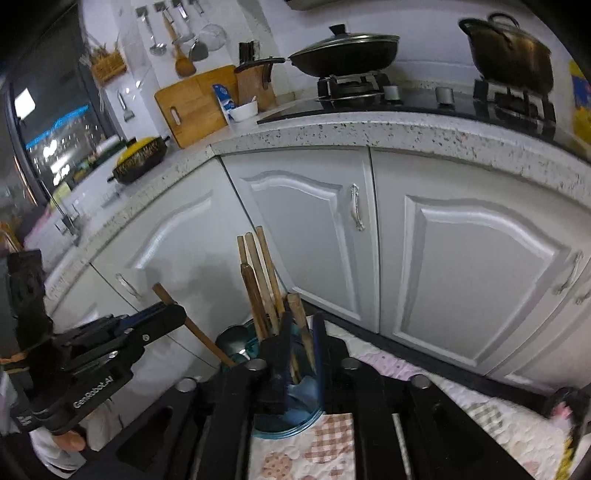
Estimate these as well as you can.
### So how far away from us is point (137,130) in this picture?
732mm

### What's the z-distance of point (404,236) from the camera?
407mm

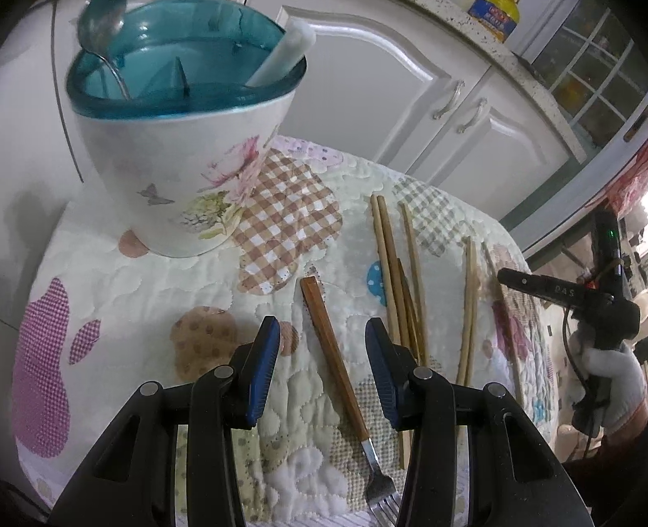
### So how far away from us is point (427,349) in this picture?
182mm

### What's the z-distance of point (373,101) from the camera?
416mm

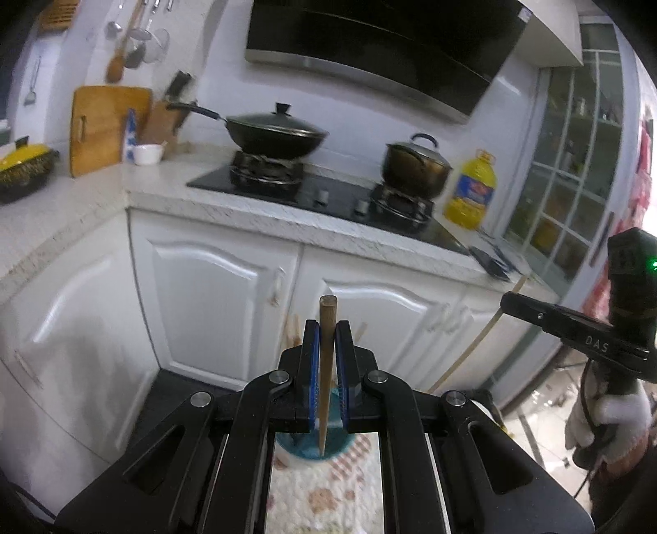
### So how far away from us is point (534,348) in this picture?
696mm

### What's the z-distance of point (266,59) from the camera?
677mm

